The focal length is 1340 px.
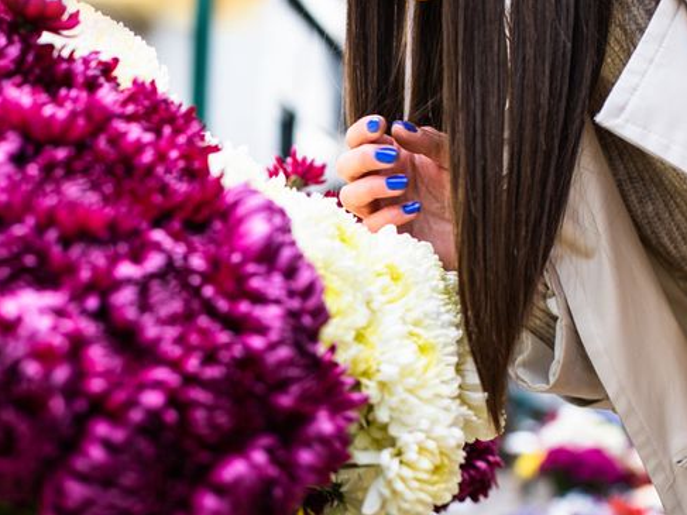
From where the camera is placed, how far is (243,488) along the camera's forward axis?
0.63 m

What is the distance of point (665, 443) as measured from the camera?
4.45ft

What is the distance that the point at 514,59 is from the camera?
1.27 m

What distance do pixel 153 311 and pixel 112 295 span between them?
0.9 inches

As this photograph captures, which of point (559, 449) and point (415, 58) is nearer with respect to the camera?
point (415, 58)

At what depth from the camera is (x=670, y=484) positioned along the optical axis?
1351 millimetres

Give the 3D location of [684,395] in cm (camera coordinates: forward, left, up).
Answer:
(137, -34, -14)

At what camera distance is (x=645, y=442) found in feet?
4.43

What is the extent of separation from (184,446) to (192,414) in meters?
0.02

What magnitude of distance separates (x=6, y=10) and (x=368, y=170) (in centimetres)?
57

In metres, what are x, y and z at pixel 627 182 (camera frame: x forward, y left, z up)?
(1.40, -0.29, 0.08)

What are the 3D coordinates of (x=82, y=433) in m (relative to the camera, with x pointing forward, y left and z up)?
(0.60, 0.12, -0.08)

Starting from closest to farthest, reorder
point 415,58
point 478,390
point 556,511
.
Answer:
point 478,390, point 415,58, point 556,511

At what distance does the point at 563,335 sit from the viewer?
141 centimetres

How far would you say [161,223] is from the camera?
2.28 ft

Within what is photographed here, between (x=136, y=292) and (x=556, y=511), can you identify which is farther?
(x=556, y=511)

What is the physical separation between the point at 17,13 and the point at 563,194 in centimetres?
62

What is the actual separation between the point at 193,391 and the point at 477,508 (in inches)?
270

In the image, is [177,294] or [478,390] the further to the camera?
[478,390]

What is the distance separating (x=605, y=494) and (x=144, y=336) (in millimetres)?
4686

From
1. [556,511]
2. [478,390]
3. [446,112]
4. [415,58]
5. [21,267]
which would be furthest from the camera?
[556,511]

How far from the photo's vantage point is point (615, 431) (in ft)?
17.6

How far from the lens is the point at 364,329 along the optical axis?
0.84 metres
